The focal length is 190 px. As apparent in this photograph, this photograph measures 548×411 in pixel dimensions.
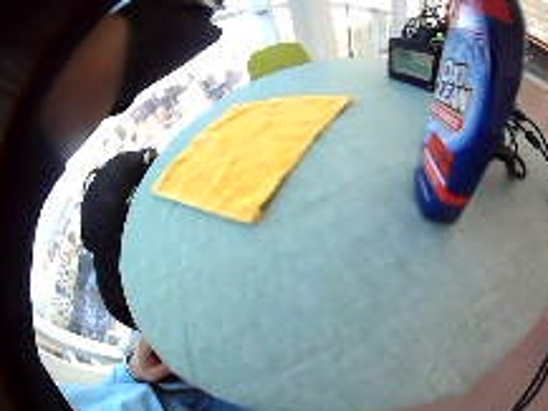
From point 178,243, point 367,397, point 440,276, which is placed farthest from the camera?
point 178,243

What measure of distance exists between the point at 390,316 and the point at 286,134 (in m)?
0.254

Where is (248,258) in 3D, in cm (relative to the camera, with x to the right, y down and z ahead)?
(-2.3, 4.6, 16.8)

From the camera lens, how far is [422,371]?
0.061 metres

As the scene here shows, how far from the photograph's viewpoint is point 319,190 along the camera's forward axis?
0.616ft

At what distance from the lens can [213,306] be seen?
0.490 feet

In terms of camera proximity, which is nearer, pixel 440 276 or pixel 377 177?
pixel 440 276

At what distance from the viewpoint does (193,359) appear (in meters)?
0.123

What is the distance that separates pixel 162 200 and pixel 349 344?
1.166 ft

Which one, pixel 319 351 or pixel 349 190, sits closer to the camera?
pixel 319 351

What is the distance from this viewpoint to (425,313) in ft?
0.277

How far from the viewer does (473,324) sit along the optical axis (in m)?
0.062

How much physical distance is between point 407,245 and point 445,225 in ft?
0.126

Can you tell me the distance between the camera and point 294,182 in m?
0.209

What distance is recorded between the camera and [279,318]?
0.399 ft

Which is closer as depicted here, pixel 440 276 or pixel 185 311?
pixel 440 276

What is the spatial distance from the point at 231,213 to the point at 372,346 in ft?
0.598

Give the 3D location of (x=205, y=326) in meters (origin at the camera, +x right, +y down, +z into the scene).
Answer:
(-0.063, 0.099, 0.139)

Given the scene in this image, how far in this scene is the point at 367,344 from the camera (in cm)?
8.8

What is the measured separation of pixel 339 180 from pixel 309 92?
249 mm

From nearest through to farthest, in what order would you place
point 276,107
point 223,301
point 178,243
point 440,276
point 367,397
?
point 367,397 → point 440,276 → point 223,301 → point 178,243 → point 276,107

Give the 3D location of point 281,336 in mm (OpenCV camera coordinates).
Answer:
(2, 90, 112)

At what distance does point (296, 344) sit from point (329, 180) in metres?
0.152
